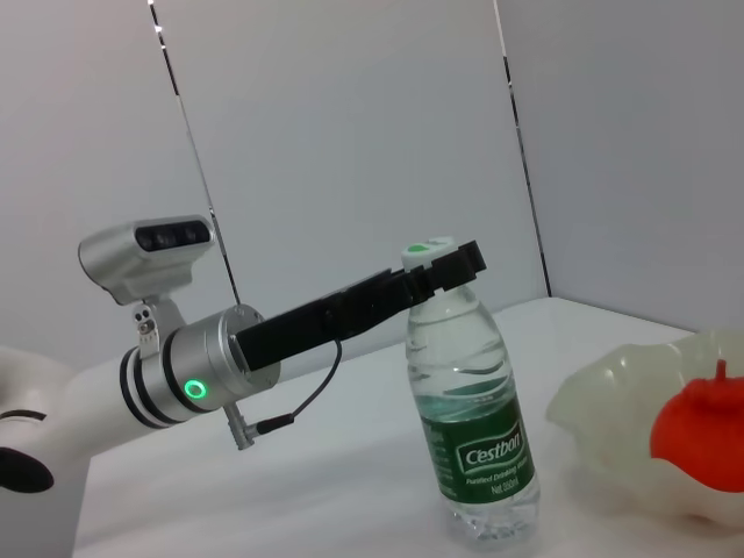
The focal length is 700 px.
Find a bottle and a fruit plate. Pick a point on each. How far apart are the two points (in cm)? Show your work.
Bottle: pixel (460, 377), depth ~ 40.4 cm
Fruit plate: pixel (610, 401), depth ~ 52.1 cm
Offset across the image ~ 12.8 cm
Depth offset = 52.1 - 40.4 = 11.7 cm
Distance = sqrt(offset across the image**2 + depth offset**2) = sqrt(12.8**2 + 11.7**2) = 17.3 cm
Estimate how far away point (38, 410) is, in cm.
44.7
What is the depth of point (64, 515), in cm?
79.6
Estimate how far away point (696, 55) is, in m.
0.596
